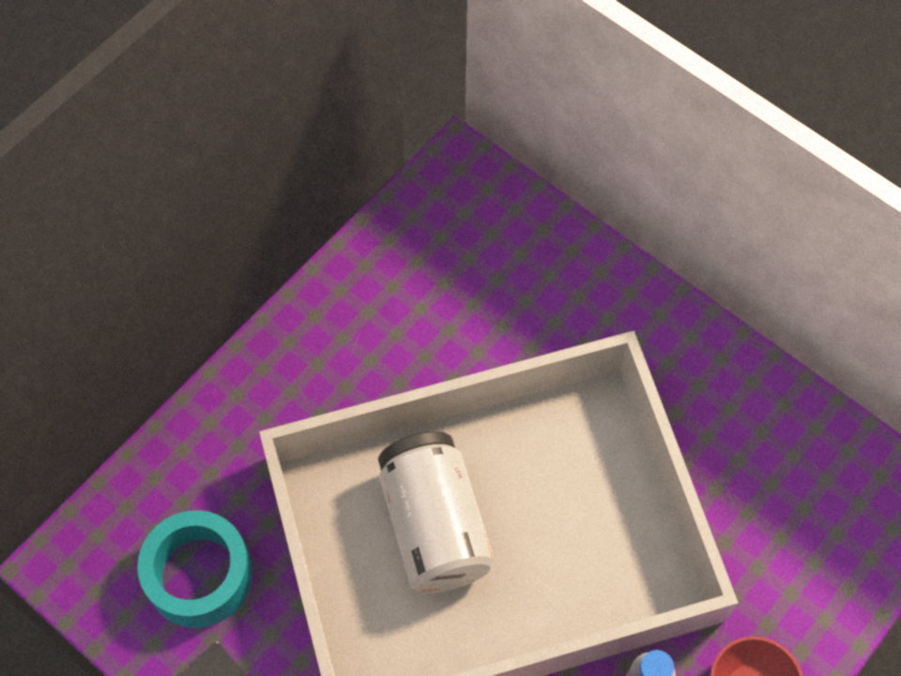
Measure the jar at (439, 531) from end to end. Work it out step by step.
Real span ≈ 15.8 cm
Opposite edges: (412, 434), (456, 588)
Span in the image = √((456 - 412)² + (588 - 434)²) = 160 px
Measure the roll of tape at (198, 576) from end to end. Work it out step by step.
Real span ≈ 11.5 cm
Opposite edges: (169, 517), (220, 620)
Span in the image = √((220 - 169)² + (620 - 517)²) = 115 px
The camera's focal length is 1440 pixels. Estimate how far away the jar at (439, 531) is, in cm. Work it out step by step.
Depth = focal length × real span / span in the image = 1440 × 15.8 / 160 = 142.2 cm
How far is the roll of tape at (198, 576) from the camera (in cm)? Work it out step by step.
Depth = focal length × real span / span in the image = 1440 × 11.5 / 115 = 144.0 cm
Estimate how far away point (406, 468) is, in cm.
142.9
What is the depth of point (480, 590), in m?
1.462
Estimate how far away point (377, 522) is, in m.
1.492
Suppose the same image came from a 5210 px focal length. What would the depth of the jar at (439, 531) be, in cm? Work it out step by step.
Depth = focal length × real span / span in the image = 5210 × 15.8 / 160 = 514.5 cm
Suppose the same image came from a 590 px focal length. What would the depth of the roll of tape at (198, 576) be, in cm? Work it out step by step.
Depth = focal length × real span / span in the image = 590 × 11.5 / 115 = 59.0 cm
